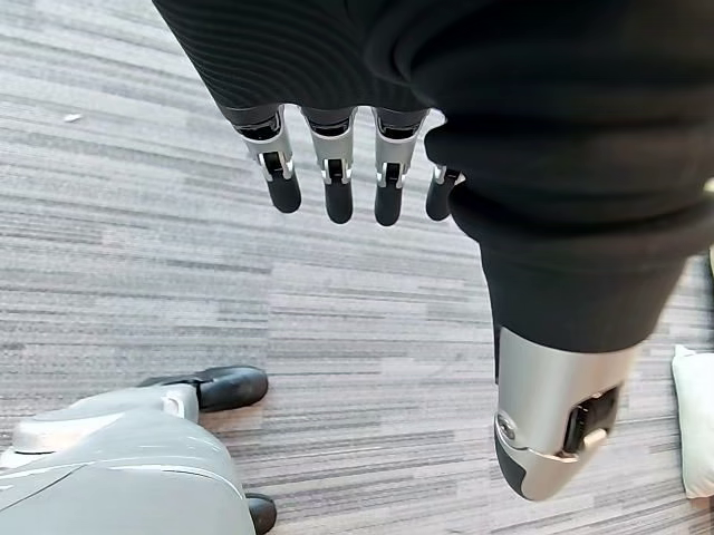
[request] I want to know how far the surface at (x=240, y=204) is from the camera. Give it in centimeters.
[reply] about 59.9 cm
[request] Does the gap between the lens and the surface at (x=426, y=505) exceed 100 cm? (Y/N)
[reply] N
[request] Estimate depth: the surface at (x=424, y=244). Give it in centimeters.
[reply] about 72.7 cm
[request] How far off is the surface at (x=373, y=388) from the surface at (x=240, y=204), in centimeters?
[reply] about 40.5 cm
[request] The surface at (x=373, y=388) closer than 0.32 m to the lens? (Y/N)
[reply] N
